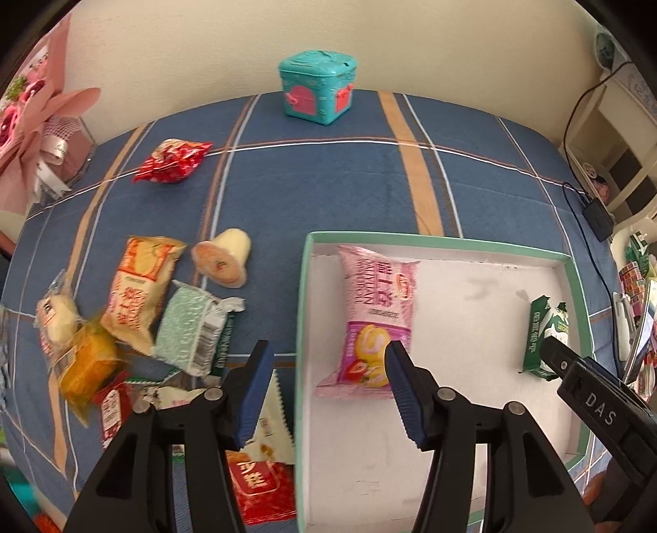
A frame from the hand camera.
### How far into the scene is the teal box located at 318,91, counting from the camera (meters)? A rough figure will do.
Depth: 0.23 m.

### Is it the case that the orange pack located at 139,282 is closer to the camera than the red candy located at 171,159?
Yes

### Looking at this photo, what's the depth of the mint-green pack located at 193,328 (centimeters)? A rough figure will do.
It's 16 cm away.

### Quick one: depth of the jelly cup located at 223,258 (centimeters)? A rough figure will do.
Around 17 cm.

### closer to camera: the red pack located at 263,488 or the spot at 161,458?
The spot at 161,458, it seems.

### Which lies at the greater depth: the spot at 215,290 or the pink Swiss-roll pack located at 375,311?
The spot at 215,290, I'd say.

